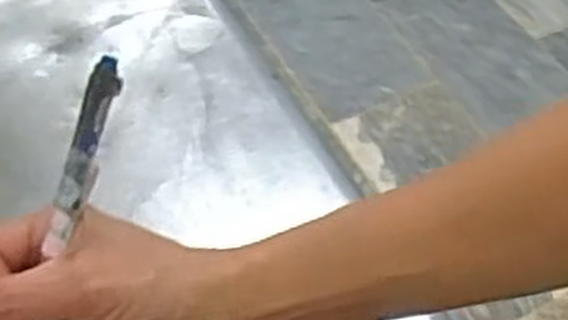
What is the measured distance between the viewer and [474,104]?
1518mm

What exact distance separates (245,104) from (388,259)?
0.621ft

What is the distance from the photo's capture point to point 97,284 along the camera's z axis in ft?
1.169

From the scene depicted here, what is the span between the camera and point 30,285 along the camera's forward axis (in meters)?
0.351

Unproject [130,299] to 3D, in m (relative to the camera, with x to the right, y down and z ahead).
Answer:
(-0.055, 0.050, 0.358)

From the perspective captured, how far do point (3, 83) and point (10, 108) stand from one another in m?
0.020

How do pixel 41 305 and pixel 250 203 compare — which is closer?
pixel 41 305

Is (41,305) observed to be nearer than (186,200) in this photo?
Yes

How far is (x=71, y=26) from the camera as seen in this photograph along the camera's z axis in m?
0.570

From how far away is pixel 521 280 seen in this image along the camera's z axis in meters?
0.385

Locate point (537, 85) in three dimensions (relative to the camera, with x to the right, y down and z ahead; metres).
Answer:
(0.399, -0.117, 1.553)

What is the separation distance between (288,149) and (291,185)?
2.2cm

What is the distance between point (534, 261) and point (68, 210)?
0.178 m

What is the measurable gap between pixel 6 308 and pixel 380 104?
122.4 cm

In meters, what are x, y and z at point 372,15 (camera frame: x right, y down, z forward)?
(0.149, -0.243, 1.650)

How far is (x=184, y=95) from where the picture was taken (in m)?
0.541

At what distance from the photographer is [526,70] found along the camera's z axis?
1573 mm

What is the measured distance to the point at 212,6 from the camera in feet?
1.955

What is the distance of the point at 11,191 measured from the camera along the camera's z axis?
0.489 meters

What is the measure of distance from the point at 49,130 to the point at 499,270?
0.841ft

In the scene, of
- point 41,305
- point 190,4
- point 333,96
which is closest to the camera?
point 41,305

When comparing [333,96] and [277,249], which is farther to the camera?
[333,96]

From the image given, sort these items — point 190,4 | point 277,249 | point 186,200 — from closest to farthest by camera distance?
point 277,249, point 186,200, point 190,4
